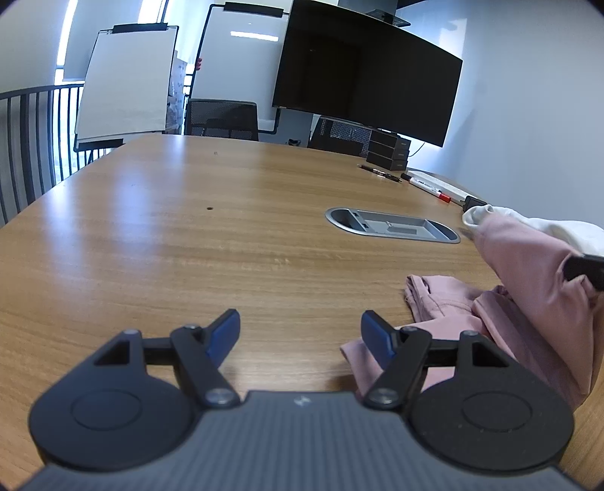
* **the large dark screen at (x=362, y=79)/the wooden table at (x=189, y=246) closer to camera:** The wooden table.
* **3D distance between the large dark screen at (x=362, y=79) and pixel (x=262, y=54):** 0.56 m.
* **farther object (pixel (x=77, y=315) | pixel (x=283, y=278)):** Pixel (x=283, y=278).
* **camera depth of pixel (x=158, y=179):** 0.37 m.
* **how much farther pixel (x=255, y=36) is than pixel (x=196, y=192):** 0.82 m.
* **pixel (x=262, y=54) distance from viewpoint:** 1.22 m.
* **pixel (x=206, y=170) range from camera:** 0.44 m.
